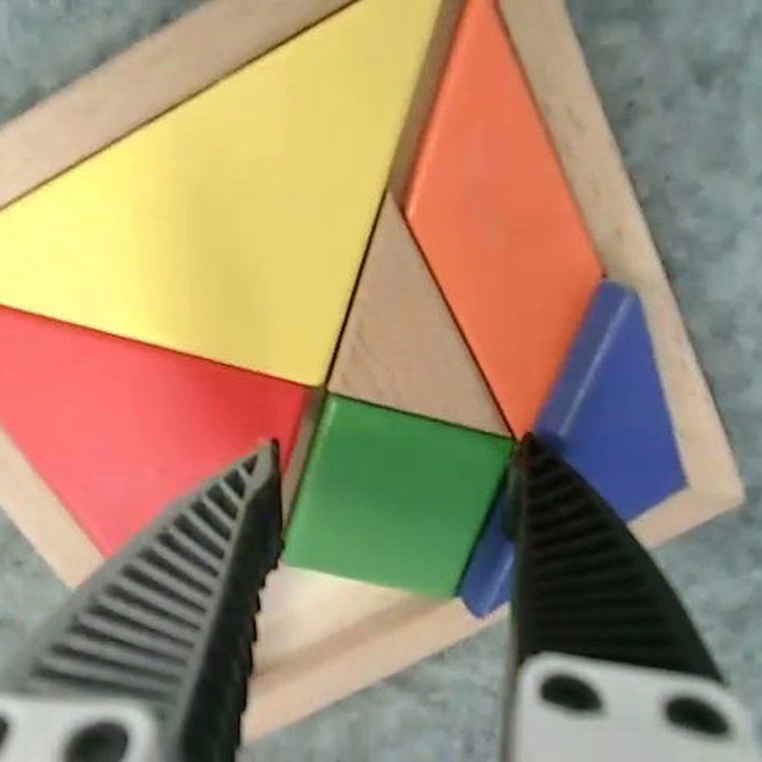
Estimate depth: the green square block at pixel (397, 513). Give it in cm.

12.4cm

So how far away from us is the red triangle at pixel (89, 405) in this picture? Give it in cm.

11.8cm

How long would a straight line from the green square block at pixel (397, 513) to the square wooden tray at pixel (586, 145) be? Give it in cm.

6.6cm

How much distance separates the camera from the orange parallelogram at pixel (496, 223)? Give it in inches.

4.3in

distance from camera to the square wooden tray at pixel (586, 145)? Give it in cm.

10.5cm

